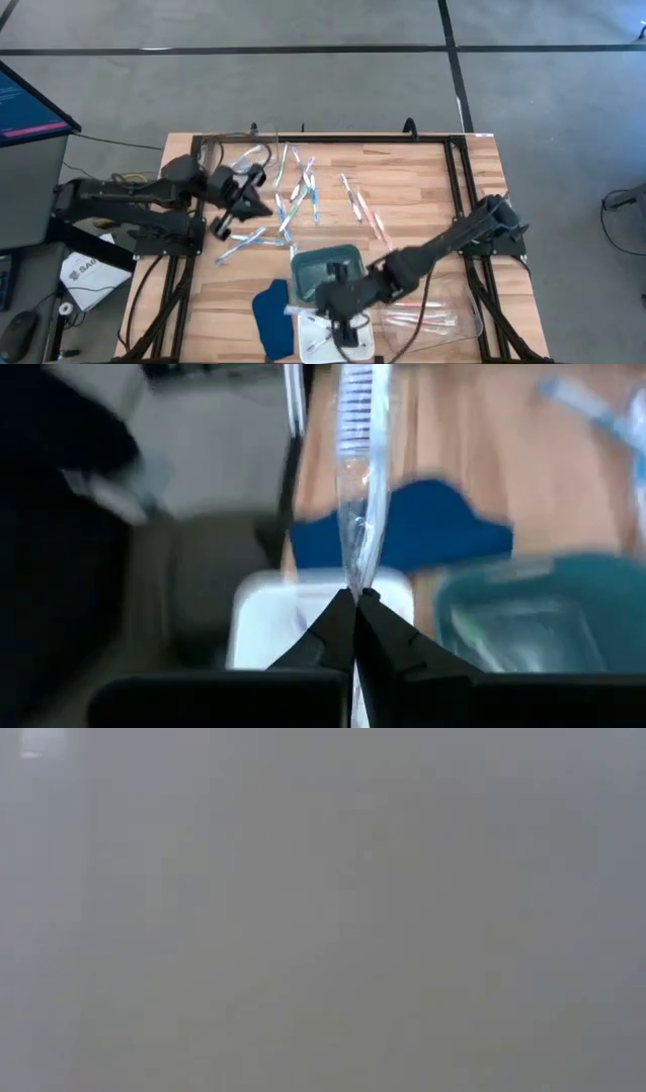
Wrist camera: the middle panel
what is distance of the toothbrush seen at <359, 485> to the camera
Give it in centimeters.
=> The camera is 11.8 centimeters from the toothbrush seen at <359, 485>.
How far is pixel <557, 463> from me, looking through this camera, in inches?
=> Estimated at 13.1 inches.
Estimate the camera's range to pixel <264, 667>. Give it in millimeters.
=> Maybe 300 millimeters.
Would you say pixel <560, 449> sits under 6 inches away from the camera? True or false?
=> False.
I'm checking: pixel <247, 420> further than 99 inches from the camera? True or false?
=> False.
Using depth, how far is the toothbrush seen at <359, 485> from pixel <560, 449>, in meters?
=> Best guess: 0.330 meters.
